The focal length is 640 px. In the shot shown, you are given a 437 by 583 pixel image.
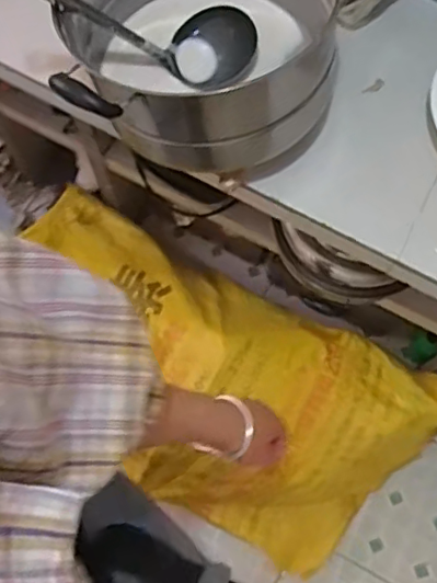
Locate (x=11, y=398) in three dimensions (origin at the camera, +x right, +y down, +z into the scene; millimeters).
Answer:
(-86, 44, 280)

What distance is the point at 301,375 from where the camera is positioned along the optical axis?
1.17 metres

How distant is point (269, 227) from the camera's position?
3.601 feet

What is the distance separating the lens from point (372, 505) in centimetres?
135.9

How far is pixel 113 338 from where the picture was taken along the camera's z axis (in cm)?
39.4

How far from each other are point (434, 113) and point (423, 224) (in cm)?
13.7

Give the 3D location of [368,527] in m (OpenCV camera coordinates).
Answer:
(0.315, 0.484, 1.342)

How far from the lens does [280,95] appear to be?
0.60 meters

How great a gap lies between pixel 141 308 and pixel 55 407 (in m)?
0.86

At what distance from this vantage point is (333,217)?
0.79 meters

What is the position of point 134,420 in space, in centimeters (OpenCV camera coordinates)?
(-4.9, 7.5, 39.1)

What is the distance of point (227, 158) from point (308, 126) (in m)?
0.10

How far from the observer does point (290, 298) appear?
146.5 centimetres

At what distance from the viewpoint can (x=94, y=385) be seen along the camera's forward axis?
0.39 meters

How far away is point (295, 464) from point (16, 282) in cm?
90.5

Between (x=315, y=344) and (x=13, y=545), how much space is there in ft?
3.22

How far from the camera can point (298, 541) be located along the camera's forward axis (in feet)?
4.17
